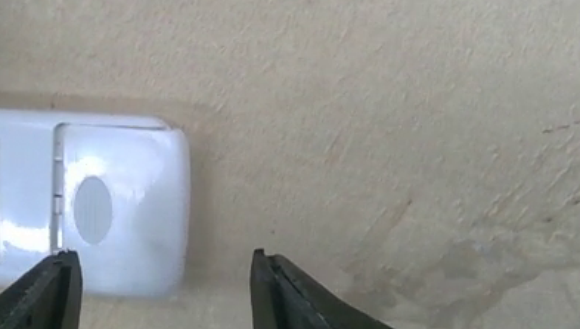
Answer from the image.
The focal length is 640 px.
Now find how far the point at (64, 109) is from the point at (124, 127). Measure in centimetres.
2.9

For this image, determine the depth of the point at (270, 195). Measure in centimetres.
19.7

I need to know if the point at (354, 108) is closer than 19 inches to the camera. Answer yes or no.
yes

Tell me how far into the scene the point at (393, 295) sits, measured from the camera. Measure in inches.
8.0

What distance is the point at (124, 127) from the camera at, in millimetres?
174

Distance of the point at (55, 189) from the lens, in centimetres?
17.5

